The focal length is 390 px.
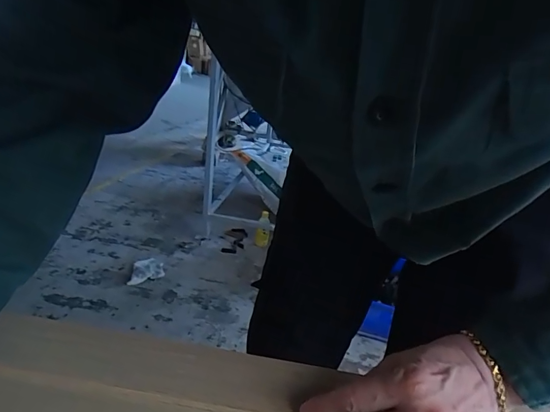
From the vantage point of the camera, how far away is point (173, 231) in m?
1.925

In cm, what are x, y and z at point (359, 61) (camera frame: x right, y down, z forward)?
(3.8, -6.5, 18.4)

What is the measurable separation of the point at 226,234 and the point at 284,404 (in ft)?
5.617

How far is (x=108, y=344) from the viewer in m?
0.293

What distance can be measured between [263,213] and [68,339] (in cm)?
158.9

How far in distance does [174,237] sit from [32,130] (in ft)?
5.388

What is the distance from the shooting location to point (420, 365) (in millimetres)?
234

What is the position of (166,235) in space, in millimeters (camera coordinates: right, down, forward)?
(-533, 145, 1901)

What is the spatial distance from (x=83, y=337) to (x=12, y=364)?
47 mm

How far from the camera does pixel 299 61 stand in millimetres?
192

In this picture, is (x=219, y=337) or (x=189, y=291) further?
(x=189, y=291)

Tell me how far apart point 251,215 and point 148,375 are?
2.033m

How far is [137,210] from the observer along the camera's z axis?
6.964ft

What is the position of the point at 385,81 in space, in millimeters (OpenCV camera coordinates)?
(51, -57, 186)

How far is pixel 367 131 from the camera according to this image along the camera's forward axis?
0.202 m

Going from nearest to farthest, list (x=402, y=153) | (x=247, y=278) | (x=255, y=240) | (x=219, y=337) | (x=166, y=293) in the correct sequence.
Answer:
(x=402, y=153) → (x=219, y=337) → (x=166, y=293) → (x=247, y=278) → (x=255, y=240)

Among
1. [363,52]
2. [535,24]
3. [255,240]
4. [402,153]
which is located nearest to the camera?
[535,24]

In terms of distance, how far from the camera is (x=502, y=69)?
0.160 m

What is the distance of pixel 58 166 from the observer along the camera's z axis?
0.288 m

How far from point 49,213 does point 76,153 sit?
0.050 meters

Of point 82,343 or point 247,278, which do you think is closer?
point 82,343

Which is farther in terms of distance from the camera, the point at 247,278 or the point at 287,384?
the point at 247,278

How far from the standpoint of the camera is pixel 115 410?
248mm
